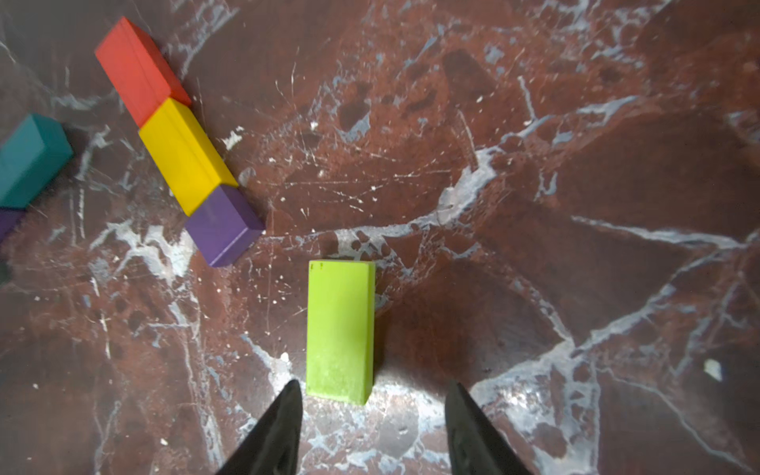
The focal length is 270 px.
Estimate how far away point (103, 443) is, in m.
0.176
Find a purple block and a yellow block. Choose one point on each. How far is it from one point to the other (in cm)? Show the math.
Purple block: pixel (223, 226), depth ≈ 14.0 cm
Yellow block: pixel (183, 152), depth ≈ 14.7 cm
Offset in the image plane ≈ 4.7 cm
Depth offset = 14.7 - 14.0 = 0.7 cm
Distance = sqrt(offset in the image plane^2 + depth offset^2) = sqrt(4.7^2 + 0.7^2) = 4.8 cm
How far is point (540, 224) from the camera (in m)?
0.119
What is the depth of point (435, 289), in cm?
12.9
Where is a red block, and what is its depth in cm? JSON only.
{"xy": [130, 58], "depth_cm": 15.7}
